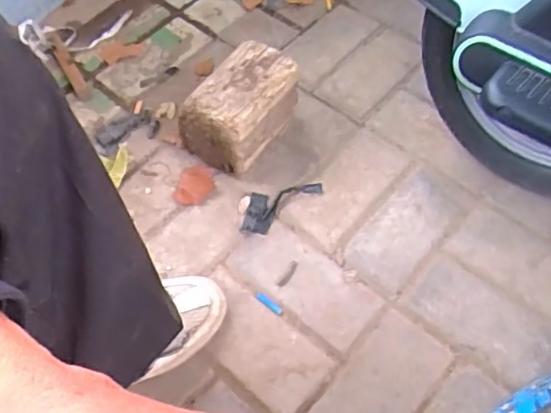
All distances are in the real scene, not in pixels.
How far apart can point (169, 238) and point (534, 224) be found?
48.9 centimetres

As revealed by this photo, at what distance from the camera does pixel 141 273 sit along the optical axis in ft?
1.700

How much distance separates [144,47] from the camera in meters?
0.988

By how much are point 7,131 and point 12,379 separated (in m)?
0.162

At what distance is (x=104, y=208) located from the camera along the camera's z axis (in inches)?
17.03

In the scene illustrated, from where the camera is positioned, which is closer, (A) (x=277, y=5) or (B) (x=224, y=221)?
(B) (x=224, y=221)

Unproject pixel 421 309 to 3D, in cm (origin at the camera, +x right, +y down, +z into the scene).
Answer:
(18.1, 12.7, 70.2)

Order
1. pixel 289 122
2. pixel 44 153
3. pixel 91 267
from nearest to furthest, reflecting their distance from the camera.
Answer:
1. pixel 44 153
2. pixel 91 267
3. pixel 289 122

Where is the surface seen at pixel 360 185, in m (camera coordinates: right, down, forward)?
(0.121, -0.031, 0.808)

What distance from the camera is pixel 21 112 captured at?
0.315m

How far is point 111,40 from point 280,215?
480 mm

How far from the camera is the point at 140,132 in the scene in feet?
2.883

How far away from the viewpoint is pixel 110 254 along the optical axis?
0.460 meters

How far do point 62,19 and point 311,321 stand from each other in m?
0.725

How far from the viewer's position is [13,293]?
0.212 metres

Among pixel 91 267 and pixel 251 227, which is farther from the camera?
pixel 251 227

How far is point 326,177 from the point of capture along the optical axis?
819 mm

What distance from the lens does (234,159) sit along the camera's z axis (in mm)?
759

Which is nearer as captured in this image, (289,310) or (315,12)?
(289,310)

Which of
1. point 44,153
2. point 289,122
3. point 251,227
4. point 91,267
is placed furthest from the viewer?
point 289,122

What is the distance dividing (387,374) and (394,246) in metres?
0.171

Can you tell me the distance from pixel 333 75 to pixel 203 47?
0.773 ft

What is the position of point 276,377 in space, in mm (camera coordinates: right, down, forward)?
(1, 200, 664)
